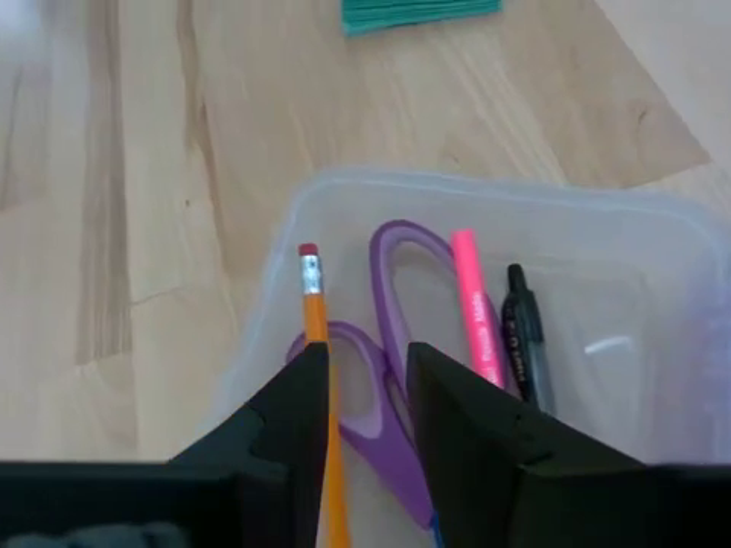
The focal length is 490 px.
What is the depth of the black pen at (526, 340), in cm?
16.3
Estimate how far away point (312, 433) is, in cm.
7.2
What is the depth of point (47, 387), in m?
0.212
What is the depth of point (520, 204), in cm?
19.1
